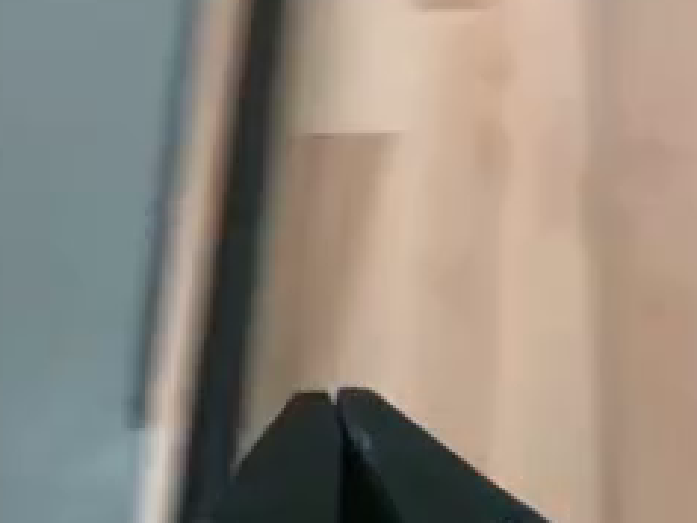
- how far away is the surface at <462, 489> from the camera in this shot
I need it in inches.
= 3.1
- The surface at <87, 491> and the surface at <668, 409>: which of them is farther from the lens?
= surface at <87, 491>
- in the picture how much farther away the surface at <72, 249> is than the surface at <394, 320>
I need it in inches.
= 42.3
- At what distance from the camera does the surface at <524, 361> appear, in inches?
= 14.1
- Is the surface at <10, 16> nearer than 36 inches to the camera or not?
= No
- What distance is there between the surface at <668, 409> and the surface at <10, 16>, in inches?
= 61.1
- Estimate how far the surface at <462, 489> lies from the surface at <394, 320> in the physical scene. I need it in inches.
= 11.7
